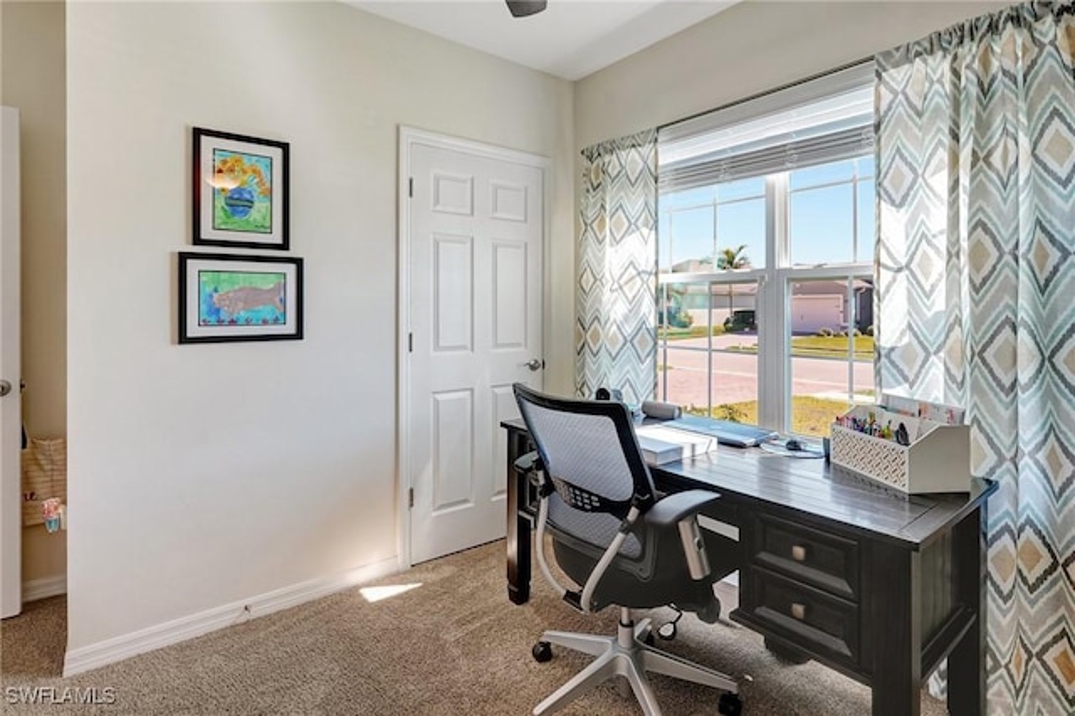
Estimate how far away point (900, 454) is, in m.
1.47
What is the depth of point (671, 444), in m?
1.85
